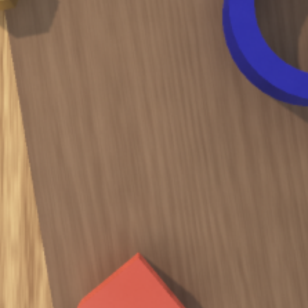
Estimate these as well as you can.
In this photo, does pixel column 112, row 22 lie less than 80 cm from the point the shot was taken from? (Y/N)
Y
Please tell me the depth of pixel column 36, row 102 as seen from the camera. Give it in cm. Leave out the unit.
32.2
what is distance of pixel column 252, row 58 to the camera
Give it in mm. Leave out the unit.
302
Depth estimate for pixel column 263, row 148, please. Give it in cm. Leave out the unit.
32.4
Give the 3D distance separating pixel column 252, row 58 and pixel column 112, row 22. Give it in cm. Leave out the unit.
8.3
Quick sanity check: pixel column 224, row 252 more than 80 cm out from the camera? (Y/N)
N
